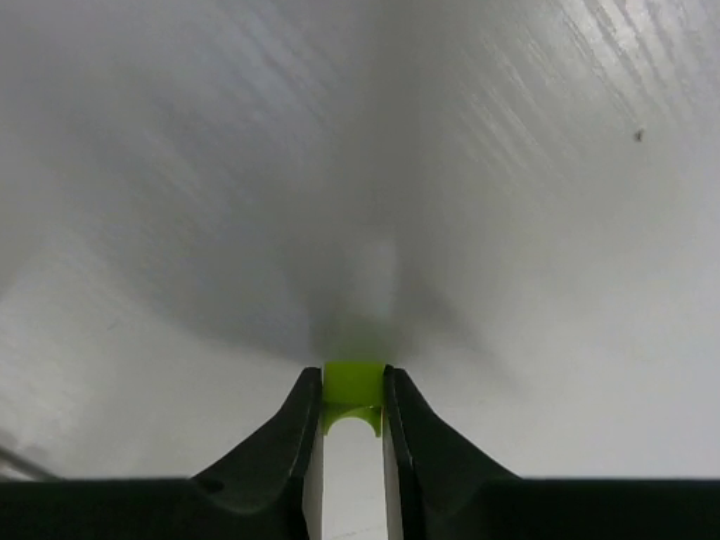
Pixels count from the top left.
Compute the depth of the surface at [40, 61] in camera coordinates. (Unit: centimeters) 10.7 cm
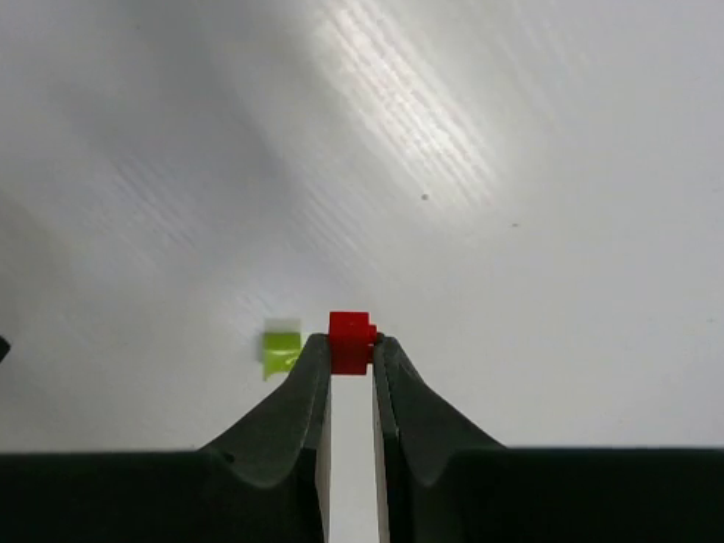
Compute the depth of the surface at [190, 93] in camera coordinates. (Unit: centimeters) 19.9 cm
